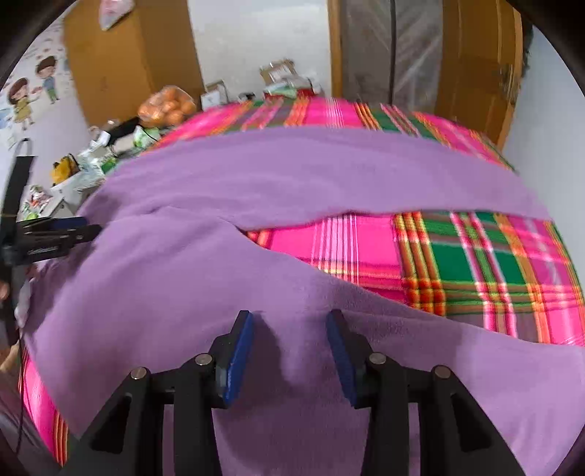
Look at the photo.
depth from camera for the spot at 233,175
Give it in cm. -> 22.1 cm.
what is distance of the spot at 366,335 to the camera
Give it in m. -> 0.109 m.
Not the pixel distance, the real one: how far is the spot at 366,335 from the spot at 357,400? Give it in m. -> 0.051 m.
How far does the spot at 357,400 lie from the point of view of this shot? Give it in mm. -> 62 mm.
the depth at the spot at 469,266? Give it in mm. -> 138 mm.
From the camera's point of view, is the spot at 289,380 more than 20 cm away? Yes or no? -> No.
